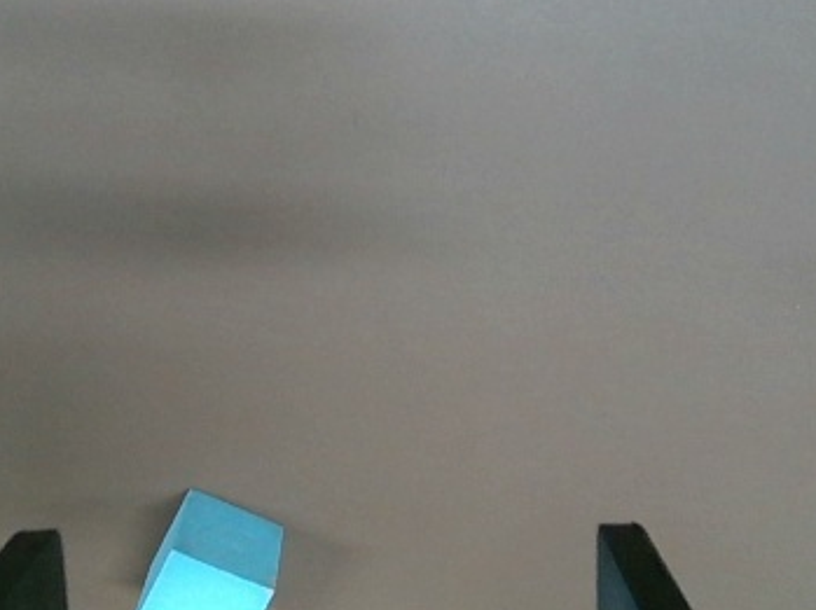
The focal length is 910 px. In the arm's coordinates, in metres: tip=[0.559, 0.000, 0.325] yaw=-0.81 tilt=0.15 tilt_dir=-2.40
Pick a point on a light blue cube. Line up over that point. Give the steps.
Light blue cube: pixel (213, 573)
Going straight down, the gripper lands at: (367, 158)
Error right in the picture ≈ -0.086 m
Error up in the picture ≈ -0.214 m
Picture right, in the arm's axes = (cos(yaw), sin(yaw)) = (cos(-0.81), sin(-0.81)) = (0.689, -0.724)
Picture up, in the arm's axes = (-sin(yaw), cos(yaw)) = (0.724, 0.689)
Move = error right × picture right + error up × picture up = -0.086 × (0.689, -0.724) + (-0.214) × (0.724, 0.689) = (-0.214, -0.085) m
Target = tip + move = (0.559, 0.000) + (-0.214, -0.085) = (0.345, -0.085) m
Distance to move = √((-0.214)² + (-0.085)²) = 0.230 m
Lined up to begin with (within 0.02 m)? 0.230 ≥ 0.02, so no
